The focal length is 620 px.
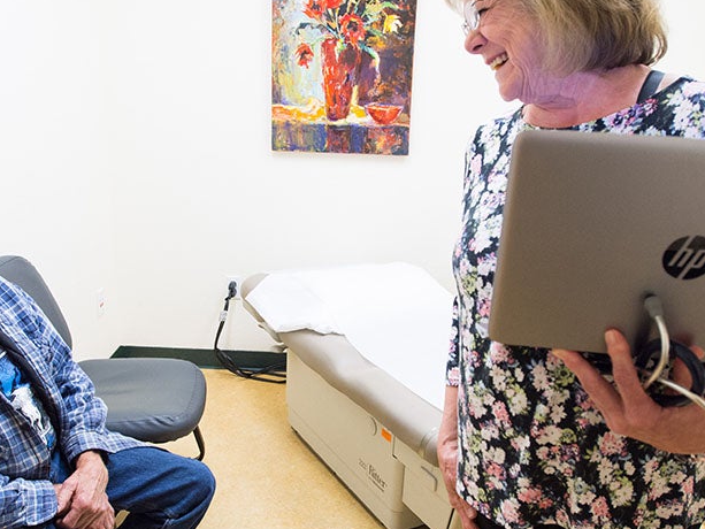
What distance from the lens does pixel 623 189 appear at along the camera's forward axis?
0.59 metres

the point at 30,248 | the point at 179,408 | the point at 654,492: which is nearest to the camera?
the point at 654,492

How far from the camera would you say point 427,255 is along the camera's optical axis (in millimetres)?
2773

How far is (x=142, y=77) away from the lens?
252 cm

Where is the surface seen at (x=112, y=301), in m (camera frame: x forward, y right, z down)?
(2.69, -1.05, 0.16)

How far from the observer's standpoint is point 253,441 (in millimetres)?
2353

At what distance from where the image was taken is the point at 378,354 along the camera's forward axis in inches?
76.7

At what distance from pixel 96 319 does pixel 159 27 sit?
3.97 ft

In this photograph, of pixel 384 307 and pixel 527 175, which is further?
pixel 384 307

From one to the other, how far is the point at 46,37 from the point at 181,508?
5.21ft

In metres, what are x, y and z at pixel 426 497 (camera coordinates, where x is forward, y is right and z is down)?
(1.74, 0.20, 0.64)

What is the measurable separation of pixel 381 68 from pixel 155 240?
121 cm

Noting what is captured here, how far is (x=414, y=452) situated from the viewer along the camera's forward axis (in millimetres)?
1662

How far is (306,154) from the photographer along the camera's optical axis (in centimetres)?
263

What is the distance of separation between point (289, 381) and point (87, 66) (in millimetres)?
1440

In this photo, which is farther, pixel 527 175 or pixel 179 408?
pixel 179 408

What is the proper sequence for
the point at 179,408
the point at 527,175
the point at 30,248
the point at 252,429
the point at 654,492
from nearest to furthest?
the point at 527,175 → the point at 654,492 → the point at 179,408 → the point at 30,248 → the point at 252,429

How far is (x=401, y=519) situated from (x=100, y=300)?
1.51 m

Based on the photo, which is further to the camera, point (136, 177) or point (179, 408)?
point (136, 177)

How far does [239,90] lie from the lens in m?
2.55

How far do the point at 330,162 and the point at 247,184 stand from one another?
0.37 metres

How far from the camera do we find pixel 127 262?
271 cm

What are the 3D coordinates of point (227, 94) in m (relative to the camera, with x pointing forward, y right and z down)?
(2.55, -0.52, -0.70)
